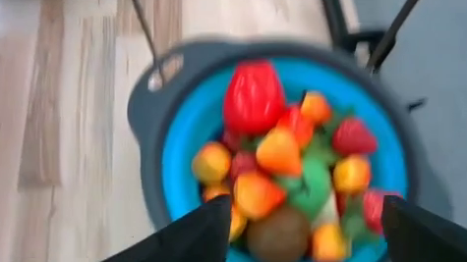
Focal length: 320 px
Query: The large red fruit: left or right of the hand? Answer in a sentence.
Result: With respect to the fingers, the large red fruit is located on the left.
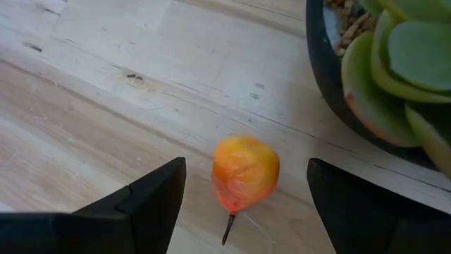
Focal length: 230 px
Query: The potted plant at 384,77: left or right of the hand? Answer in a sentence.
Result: With respect to the fingers, the potted plant at 384,77 is located on the right.
